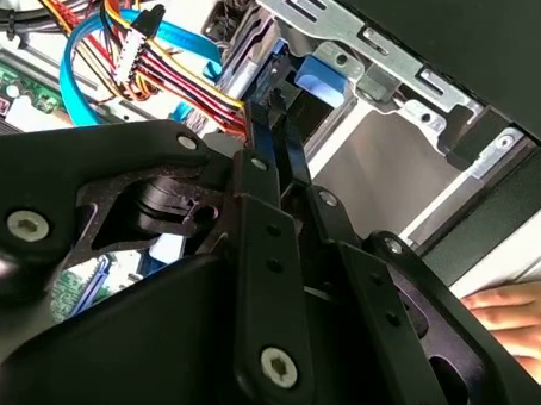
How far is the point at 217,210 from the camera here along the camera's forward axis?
11.6 centimetres

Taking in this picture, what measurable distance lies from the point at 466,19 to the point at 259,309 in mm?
103

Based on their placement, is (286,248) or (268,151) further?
(268,151)

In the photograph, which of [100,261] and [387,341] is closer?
[387,341]

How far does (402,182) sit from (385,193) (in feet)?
0.044

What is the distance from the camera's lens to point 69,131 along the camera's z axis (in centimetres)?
9.2

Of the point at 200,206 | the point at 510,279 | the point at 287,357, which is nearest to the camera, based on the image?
the point at 287,357

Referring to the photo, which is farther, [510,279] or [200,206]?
[510,279]

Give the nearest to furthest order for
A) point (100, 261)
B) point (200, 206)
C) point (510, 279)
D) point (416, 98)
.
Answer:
point (200, 206) → point (416, 98) → point (100, 261) → point (510, 279)

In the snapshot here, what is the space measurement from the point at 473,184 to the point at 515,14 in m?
0.057

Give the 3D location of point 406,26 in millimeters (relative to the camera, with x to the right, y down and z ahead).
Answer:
(38, -49, 130)

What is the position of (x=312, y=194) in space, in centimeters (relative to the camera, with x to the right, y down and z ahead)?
(1.1, -0.2, 12.7)

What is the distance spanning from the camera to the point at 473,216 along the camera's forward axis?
0.166 m

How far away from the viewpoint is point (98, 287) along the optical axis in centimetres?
38.4

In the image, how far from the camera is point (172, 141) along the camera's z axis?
0.109m

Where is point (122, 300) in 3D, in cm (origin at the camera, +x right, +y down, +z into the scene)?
(-2.3, 1.5, 7.3)

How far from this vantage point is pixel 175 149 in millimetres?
107

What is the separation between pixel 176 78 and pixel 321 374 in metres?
0.114

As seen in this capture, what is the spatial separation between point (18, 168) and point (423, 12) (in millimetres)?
109

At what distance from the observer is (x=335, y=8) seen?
0.130 m

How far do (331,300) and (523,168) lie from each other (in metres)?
0.096

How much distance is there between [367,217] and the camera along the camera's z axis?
9.69 inches

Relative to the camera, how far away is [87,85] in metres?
0.299
